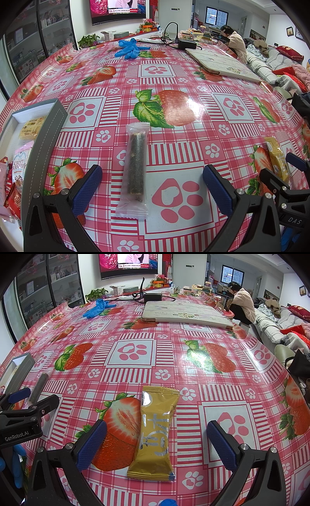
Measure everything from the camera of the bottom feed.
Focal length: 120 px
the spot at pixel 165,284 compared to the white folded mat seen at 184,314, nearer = the white folded mat seen at 184,314
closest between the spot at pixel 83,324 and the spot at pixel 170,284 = the spot at pixel 83,324
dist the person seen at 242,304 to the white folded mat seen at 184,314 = 169.2 centimeters
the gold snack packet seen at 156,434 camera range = 9.3 centimeters
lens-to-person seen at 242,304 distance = 104.8 centimeters
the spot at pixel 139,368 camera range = 15.8 centimeters
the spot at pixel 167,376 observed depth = 15.2 centimeters
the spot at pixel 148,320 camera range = 24.8 centimeters
